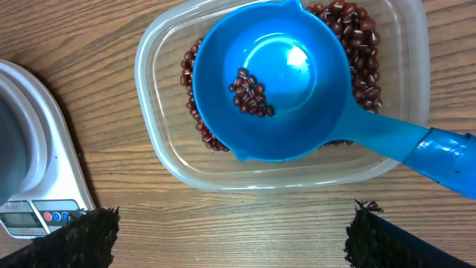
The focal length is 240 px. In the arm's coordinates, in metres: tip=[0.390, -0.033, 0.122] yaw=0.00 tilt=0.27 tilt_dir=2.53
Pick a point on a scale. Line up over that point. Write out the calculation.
Scale: at (52, 198)
Where the gripper would land: (256, 165)
Gap right in the image ≈ -0.241 m
Gap up in the image ≈ -0.088 m
Image right, in the arm's axes = (cos(yaw), sin(yaw)) = (cos(0.00), sin(0.00)) = (1.000, 0.000)
Image up, in the arm's axes = (-sin(yaw), cos(yaw)) = (0.000, 1.000)
Move = gap right × image right + gap up × image up = -0.241 × (1.000, 0.000) + (-0.088) × (0.000, 1.000) = (-0.241, -0.088) m
Target = tip + move = (0.390, -0.033) + (-0.241, -0.088) = (0.149, -0.121) m
Distance to move = √((-0.241)² + (-0.088)²) = 0.257 m
Lined up before the move (within 0.02 m)? 0.257 ≥ 0.02, so no
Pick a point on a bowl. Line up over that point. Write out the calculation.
Bowl: at (182, 161)
Where the gripper would land: (256, 165)
Gap right in the image ≈ -0.053 m
Gap up in the image ≈ -0.005 m
Image right, in the arm's axes = (cos(yaw), sin(yaw)) = (cos(0.00), sin(0.00)) = (1.000, 0.000)
Image up, in the arm's axes = (-sin(yaw), cos(yaw)) = (0.000, 1.000)
Move = gap right × image right + gap up × image up = -0.053 × (1.000, 0.000) + (-0.005) × (0.000, 1.000) = (-0.053, -0.005) m
Target = tip + move = (0.390, -0.033) + (-0.053, -0.005) = (0.337, -0.038) m
Distance to move = √((-0.053)² + (-0.005)²) = 0.053 m
Lined up before the move (within 0.02 m)? 0.053 ≥ 0.02, so no
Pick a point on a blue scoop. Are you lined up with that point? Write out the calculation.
Blue scoop: at (271, 39)
Where the gripper would land: (256, 165)
Gap right in the image ≈ 0.003 m
Gap up in the image ≈ 0.075 m
Image right, in the arm's axes = (cos(yaw), sin(yaw)) = (cos(0.00), sin(0.00)) = (1.000, 0.000)
Image up, in the arm's axes = (-sin(yaw), cos(yaw)) = (0.000, 1.000)
Move = gap right × image right + gap up × image up = 0.003 × (1.000, 0.000) + 0.075 × (0.000, 1.000) = (0.003, 0.075) m
Target = tip + move = (0.390, -0.033) + (0.003, 0.075) = (0.393, 0.042) m
Distance to move = √(0.003² + 0.075²) = 0.075 m
Lined up (within 0.02 m)? 0.075 ≥ 0.02, so no
